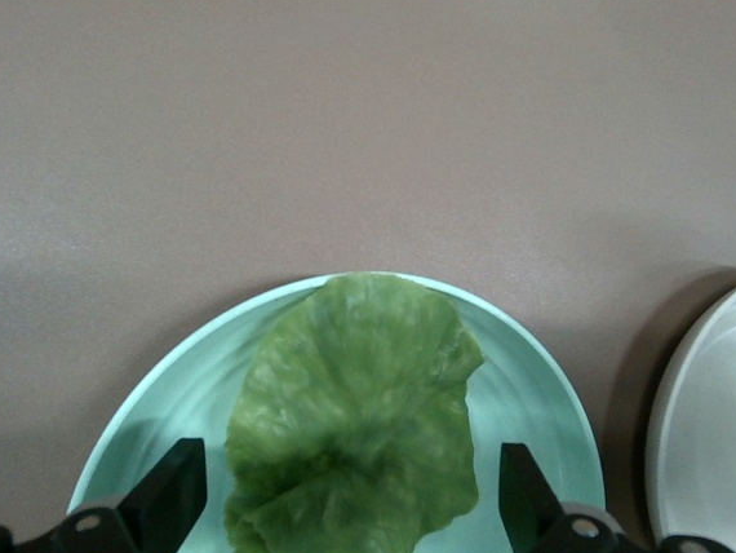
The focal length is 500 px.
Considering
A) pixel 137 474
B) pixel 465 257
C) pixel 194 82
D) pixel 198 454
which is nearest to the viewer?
pixel 198 454

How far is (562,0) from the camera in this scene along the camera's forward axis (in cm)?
23.7

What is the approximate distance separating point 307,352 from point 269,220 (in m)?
0.06

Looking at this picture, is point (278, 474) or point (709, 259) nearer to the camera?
point (278, 474)

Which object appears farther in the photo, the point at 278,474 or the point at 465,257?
the point at 465,257

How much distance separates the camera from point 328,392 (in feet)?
0.58

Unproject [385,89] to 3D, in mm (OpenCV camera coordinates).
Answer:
(7, -79, 212)

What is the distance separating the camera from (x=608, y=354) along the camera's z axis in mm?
235

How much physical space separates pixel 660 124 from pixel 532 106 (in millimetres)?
75

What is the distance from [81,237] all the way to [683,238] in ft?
0.90

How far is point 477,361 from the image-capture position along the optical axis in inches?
7.82

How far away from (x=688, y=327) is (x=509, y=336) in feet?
0.39

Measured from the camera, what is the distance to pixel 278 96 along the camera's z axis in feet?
0.66

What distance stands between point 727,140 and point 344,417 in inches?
9.88

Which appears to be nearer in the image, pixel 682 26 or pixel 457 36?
pixel 457 36

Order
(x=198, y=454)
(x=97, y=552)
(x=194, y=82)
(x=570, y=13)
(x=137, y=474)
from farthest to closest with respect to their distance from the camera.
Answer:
(x=570, y=13)
(x=194, y=82)
(x=137, y=474)
(x=198, y=454)
(x=97, y=552)

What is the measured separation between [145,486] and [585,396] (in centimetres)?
19.0

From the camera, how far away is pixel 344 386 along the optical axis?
0.18 metres

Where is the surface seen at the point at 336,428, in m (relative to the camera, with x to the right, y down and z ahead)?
(-0.011, 0.054, 0.179)

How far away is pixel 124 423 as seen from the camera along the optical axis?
6.24 inches

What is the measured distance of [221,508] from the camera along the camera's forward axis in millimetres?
181

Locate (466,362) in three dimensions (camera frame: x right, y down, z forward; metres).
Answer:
(0.039, 0.034, 0.195)

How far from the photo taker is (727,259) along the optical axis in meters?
0.26
